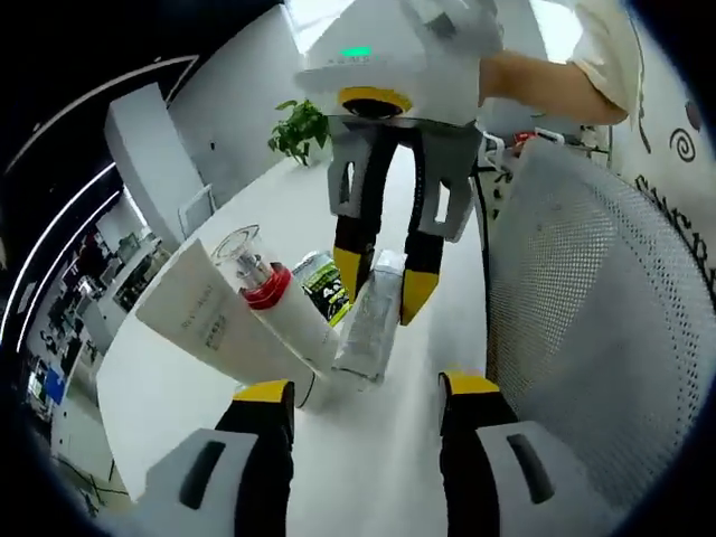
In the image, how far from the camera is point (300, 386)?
0.589 feet

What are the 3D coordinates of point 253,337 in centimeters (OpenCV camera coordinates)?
(-7.5, 4.7, 14.5)

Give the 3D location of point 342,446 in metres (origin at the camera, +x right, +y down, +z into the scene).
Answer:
(-0.019, 0.162, 0.169)

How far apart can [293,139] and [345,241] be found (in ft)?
3.070

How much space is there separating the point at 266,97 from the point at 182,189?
4.728 ft

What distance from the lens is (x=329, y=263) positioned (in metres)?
0.371

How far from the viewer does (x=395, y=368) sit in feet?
0.709

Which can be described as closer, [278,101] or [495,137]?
[495,137]

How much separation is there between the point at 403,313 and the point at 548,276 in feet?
0.410

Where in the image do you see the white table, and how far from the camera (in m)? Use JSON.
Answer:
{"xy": [369, 470], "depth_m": 0.146}

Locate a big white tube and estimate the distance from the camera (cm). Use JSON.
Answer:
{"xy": [213, 324], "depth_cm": 11.9}

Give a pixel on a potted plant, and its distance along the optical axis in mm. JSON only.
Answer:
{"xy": [297, 129], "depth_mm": 830}

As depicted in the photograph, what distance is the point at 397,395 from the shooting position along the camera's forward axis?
0.194 m

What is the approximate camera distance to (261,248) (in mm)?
154

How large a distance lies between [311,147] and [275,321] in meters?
0.926

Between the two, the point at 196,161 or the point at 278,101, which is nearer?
the point at 278,101

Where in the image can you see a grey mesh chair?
(593,335)

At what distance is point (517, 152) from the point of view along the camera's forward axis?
1.222 meters

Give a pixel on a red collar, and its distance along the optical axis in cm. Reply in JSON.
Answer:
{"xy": [269, 292], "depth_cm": 15.6}

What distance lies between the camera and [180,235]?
2101mm

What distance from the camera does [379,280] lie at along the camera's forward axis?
160 millimetres

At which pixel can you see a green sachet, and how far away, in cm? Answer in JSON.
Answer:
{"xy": [324, 285], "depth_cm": 33.3}

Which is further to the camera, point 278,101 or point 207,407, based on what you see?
point 278,101
